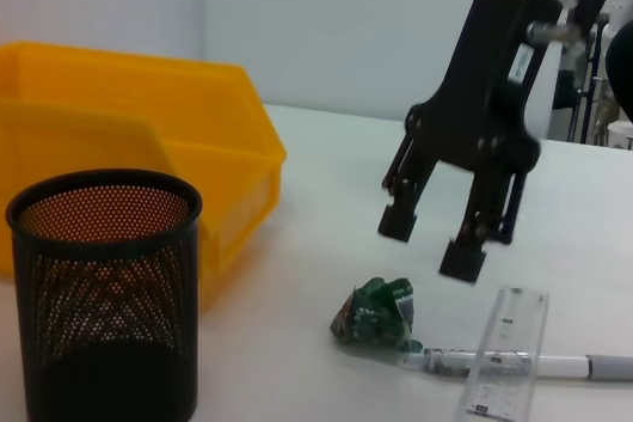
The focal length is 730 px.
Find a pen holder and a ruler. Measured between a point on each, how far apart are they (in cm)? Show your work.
Pen holder: pixel (116, 313), depth ≈ 29.8 cm
Ruler: pixel (498, 389), depth ≈ 35.7 cm
Offset in the image plane ≈ 17.9 cm
Depth offset = 35.7 - 29.8 = 5.9 cm
Straight-line distance = √(offset in the image plane² + depth offset²) = √(17.9² + 5.9²) = 18.8 cm
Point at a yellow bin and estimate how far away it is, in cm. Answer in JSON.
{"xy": [13, 116], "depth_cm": 40.8}
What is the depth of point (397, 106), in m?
0.826
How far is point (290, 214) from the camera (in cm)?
56.8
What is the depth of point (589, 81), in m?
2.542
